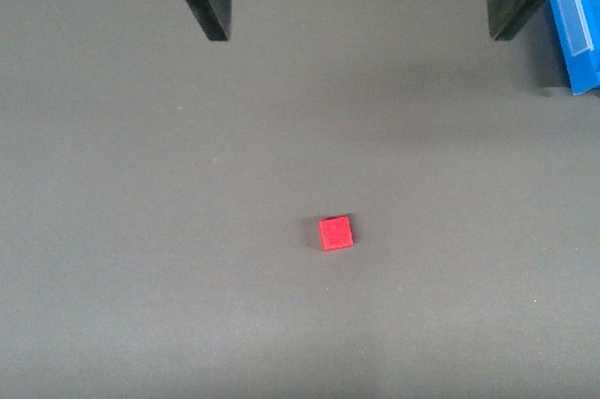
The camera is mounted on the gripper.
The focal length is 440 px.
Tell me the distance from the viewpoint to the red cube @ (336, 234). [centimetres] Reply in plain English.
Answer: From where the picture was taken, the red cube @ (336, 234) is about 54.7 cm away.
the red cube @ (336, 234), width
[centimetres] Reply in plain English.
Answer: The estimated width of the red cube @ (336, 234) is 3.8 cm.
